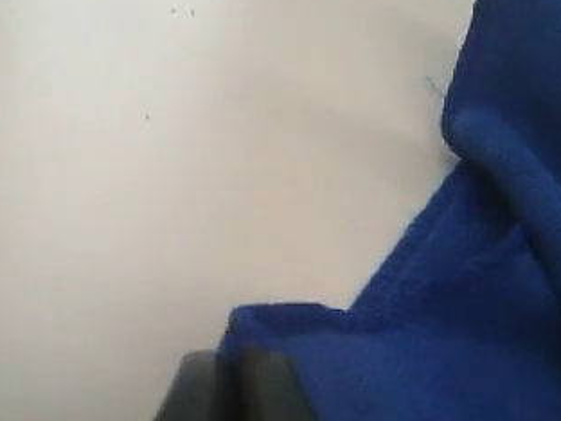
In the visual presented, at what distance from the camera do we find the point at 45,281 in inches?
7.99

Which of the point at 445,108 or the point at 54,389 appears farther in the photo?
the point at 445,108

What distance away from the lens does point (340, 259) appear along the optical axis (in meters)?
0.233

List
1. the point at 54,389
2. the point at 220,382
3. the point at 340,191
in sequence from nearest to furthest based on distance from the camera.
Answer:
the point at 220,382 < the point at 54,389 < the point at 340,191

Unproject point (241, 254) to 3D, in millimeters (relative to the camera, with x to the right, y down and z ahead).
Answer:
(-10, 11, 225)

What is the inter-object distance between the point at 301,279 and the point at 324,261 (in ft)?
0.034

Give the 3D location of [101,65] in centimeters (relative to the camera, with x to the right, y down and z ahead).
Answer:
(-5.5, -4.5, 26.9)

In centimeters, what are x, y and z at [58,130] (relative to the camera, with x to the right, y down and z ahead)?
(-6.2, -2.2, 24.2)

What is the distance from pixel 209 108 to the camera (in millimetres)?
267

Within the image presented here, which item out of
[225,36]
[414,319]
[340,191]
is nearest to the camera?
[414,319]

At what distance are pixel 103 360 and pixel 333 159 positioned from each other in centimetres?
10.4

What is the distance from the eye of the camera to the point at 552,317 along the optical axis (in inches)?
8.86

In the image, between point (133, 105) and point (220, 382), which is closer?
point (220, 382)

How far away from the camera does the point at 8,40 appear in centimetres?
26.6

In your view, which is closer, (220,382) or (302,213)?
(220,382)

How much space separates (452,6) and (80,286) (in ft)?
0.725

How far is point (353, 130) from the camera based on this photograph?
27.9cm

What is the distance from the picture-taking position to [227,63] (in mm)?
288

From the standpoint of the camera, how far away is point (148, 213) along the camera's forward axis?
0.228 m

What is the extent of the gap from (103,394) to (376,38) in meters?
0.189

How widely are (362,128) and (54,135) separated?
3.83 inches

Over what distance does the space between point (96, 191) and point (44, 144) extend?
22mm

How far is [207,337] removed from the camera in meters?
0.203
